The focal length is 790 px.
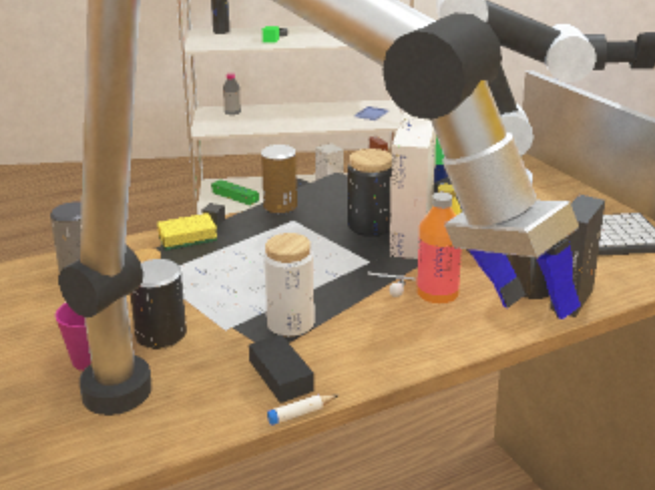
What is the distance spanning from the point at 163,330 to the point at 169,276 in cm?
8.0

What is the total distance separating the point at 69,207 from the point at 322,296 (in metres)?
0.43

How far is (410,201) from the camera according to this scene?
4.363 feet

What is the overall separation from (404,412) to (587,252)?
124.6 centimetres

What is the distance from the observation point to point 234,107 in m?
2.80

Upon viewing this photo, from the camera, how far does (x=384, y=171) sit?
4.584 ft

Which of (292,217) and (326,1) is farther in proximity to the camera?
(292,217)

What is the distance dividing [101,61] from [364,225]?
0.72 m

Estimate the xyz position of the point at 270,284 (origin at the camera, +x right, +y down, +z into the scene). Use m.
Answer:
(-0.081, 0.055, 1.150)

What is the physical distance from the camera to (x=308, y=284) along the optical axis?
115.4 cm

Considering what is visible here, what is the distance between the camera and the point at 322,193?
1.62 meters

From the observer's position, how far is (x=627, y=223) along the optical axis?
4.751 feet

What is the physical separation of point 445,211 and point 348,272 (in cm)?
22.3

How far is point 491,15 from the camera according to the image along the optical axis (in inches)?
56.39

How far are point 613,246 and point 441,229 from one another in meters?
0.38

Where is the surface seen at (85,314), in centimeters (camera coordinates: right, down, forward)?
(-29.2, 8.2, 97.9)

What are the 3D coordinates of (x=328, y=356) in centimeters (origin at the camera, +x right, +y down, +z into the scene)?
(0.2, 15.6, 114.5)

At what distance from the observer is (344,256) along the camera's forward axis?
1.39 m

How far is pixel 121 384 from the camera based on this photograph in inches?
41.07
